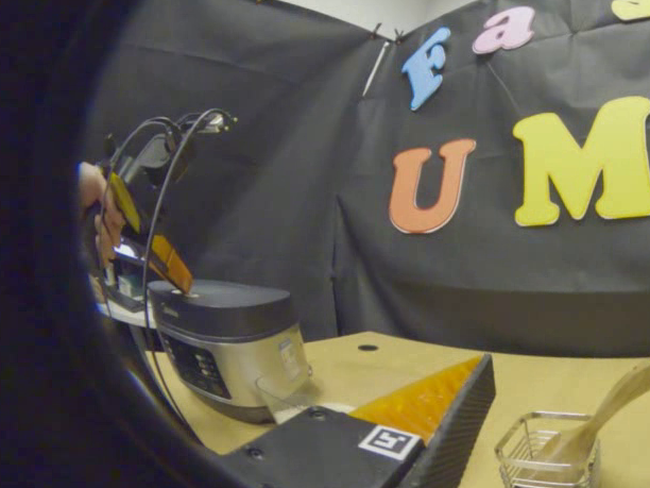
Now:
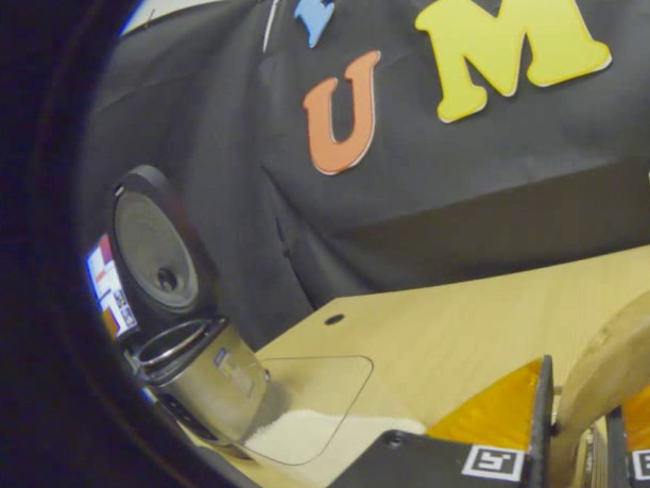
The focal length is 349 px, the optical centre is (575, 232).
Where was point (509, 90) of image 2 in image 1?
[578, 215]
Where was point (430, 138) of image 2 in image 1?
[503, 233]
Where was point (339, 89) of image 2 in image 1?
[431, 162]
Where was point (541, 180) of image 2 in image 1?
[584, 291]
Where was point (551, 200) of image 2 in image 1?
[588, 308]
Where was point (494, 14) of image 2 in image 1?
[580, 144]
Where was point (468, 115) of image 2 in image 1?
[540, 225]
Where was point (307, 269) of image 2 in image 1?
[347, 297]
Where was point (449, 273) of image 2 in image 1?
[482, 346]
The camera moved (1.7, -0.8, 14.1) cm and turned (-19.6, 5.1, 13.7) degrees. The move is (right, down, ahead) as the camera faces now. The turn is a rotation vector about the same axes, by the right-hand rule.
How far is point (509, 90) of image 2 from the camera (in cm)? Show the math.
Same point in image 1: (578, 215)
Lens distortion: too large to triangulate
Estimated depth ≈ 57.1 cm
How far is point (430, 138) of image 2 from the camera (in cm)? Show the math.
Same point in image 1: (503, 233)
Lens distortion: too large to triangulate
Estimated depth ≈ 63.7 cm
